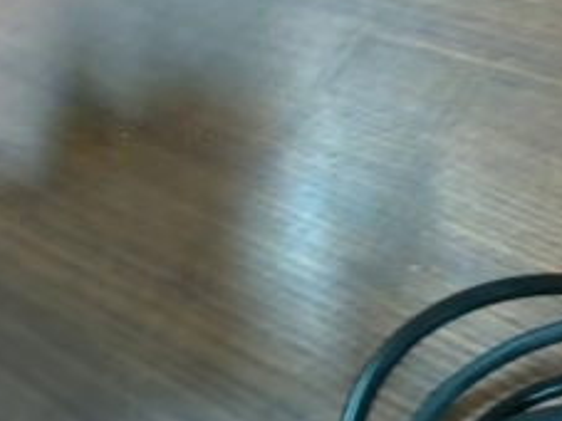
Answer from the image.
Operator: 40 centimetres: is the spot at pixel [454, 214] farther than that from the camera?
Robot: No
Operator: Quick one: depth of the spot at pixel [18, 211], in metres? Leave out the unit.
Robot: 0.223
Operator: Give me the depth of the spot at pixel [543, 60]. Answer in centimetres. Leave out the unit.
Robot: 18.9
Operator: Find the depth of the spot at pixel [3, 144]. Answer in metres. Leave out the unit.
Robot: 0.236
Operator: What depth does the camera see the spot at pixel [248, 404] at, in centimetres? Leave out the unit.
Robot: 17.4
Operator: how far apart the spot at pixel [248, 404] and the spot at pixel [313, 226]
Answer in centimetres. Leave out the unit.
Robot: 4.3
